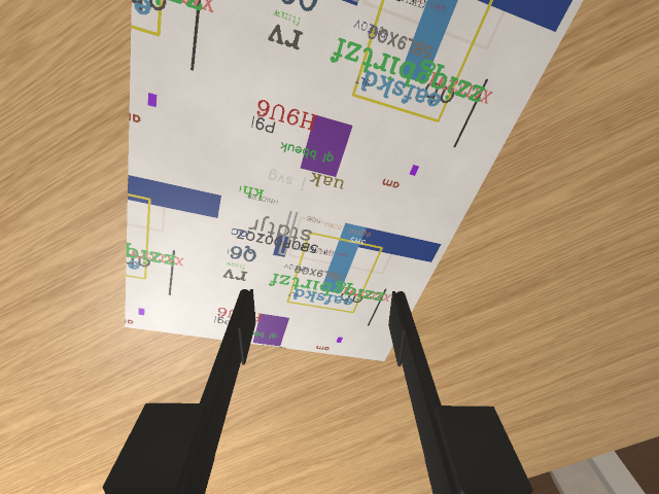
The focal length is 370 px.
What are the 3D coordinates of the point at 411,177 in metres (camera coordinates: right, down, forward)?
(0.051, -0.043, 0.234)

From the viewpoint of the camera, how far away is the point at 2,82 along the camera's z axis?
18.5 centimetres

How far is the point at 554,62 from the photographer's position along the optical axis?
0.20 m

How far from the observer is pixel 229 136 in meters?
0.21

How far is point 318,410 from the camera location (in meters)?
0.36

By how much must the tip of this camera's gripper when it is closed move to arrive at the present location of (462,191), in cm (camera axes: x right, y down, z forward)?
(8.9, -5.8, 10.4)

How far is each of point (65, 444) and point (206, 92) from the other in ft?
1.17

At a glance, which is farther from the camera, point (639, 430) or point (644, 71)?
point (639, 430)

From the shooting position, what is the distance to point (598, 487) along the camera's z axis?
2.12 metres

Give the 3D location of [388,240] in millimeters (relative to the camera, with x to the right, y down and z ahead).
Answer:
(41, -5, 258)

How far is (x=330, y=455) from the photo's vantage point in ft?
1.33

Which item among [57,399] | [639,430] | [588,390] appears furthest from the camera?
[639,430]

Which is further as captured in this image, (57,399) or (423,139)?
(57,399)

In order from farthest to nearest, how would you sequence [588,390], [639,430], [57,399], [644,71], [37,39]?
[639,430]
[588,390]
[57,399]
[644,71]
[37,39]

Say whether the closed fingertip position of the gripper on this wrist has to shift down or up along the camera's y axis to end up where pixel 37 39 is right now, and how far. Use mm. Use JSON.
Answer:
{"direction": "up", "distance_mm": 120}

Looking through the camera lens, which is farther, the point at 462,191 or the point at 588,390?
the point at 588,390

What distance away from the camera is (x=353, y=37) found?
188 millimetres

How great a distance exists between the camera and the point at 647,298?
31.6 cm

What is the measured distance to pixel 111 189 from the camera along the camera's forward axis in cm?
22.0

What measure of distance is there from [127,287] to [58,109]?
119 millimetres

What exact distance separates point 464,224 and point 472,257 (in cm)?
3.1

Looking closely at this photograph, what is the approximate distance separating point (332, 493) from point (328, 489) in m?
0.01

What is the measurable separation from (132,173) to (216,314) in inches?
4.59

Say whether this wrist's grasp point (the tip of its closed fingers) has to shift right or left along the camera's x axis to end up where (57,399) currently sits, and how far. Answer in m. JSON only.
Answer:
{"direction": "left", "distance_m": 0.227}

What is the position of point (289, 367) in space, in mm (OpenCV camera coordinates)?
(-34, 104, 321)

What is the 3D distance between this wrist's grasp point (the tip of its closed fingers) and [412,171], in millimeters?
127

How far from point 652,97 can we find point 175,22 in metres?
0.27
